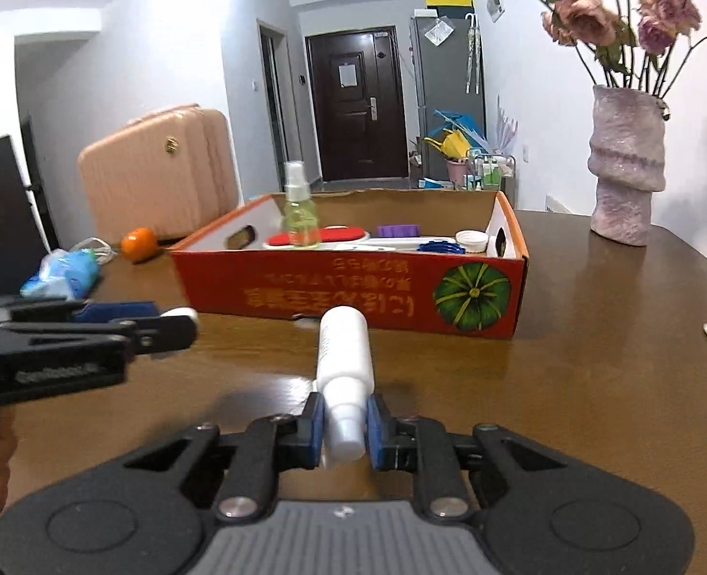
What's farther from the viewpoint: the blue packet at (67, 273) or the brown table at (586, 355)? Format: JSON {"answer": "blue packet"}
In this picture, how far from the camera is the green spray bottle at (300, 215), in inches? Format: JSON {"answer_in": 14.5}
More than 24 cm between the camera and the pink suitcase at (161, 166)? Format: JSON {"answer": true}
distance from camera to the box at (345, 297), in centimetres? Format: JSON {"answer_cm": 29.4}
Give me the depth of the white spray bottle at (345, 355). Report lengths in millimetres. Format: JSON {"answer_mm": 166}
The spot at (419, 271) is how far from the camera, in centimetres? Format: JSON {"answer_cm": 26.2}
